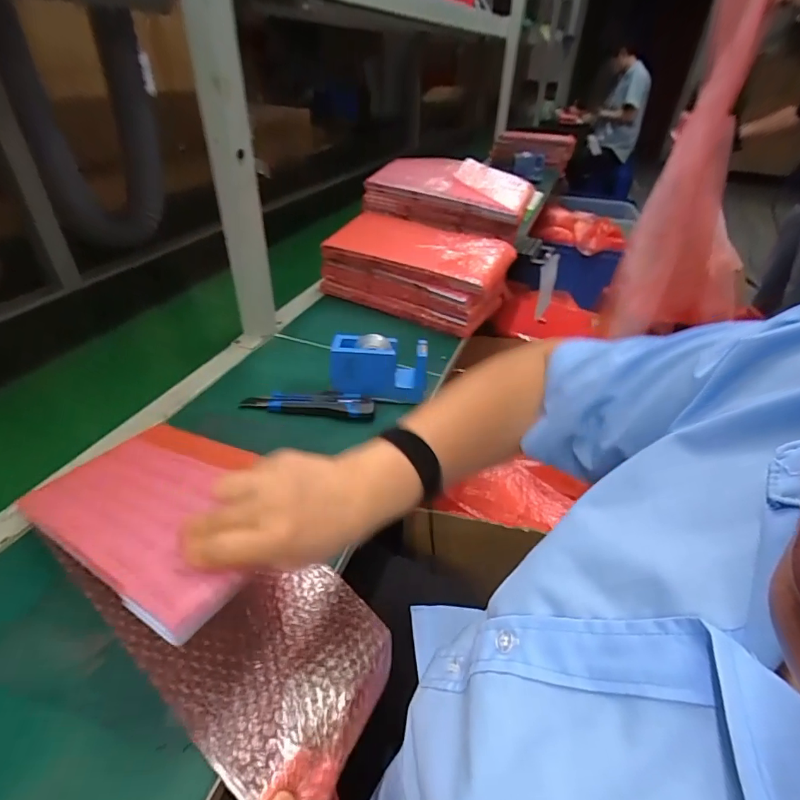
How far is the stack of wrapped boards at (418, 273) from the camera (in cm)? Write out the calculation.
Edges: (322, 243), (503, 298)
True size ~ 36.1 cm
Size in pixels = sqrt((503 - 322)**2 + (298 - 243)**2) = 189 px
Focal length ~ 460 px
Depth = focal length * true size / size in pixels = 460 * 36.1 / 189 = 87.9 cm
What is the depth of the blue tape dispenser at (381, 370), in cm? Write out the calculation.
Edges: (329, 362), (427, 373)
True size ~ 13.7 cm
Size in pixels = sqrt((427 - 329)**2 + (373 - 362)**2) = 99 px
Depth = focal length * true size / size in pixels = 460 * 13.7 / 99 = 63.7 cm
